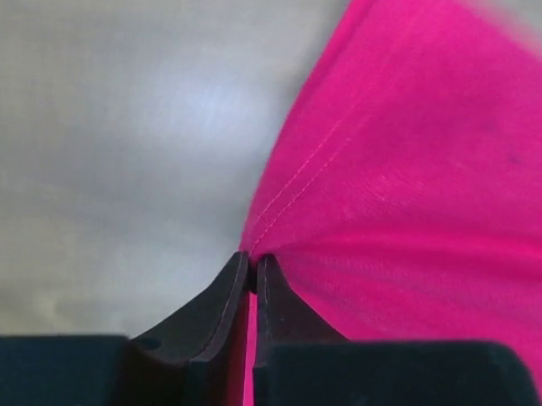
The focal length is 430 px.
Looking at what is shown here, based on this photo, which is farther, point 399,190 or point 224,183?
point 224,183

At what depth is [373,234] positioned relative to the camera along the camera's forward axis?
168 mm

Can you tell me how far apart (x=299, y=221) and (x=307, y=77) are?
5.9cm

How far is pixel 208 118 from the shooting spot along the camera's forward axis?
185 mm

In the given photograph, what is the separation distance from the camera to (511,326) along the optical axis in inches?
6.79

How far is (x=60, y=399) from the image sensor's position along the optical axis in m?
0.031

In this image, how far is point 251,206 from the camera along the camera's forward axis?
185 millimetres

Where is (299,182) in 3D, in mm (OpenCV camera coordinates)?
(11, -8, 171)

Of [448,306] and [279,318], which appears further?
[448,306]

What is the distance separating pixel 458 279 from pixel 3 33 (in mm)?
217

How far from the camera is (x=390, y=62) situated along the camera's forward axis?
167mm

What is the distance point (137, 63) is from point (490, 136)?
145 millimetres

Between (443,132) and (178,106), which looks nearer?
(443,132)

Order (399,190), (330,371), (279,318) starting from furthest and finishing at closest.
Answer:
(399,190)
(279,318)
(330,371)

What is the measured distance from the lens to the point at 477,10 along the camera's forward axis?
165 mm

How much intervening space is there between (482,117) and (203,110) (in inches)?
4.38

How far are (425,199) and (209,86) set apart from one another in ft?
0.324

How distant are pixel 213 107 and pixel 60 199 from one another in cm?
8.3

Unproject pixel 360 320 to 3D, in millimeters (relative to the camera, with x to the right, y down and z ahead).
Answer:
(36, 47, 172)

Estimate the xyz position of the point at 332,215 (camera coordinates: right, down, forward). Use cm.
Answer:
(2.4, 0.5, 16.7)

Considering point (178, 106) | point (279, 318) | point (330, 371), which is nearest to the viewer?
point (330, 371)

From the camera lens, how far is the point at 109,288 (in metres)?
0.202

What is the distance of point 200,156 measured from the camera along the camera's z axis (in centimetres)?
18.7
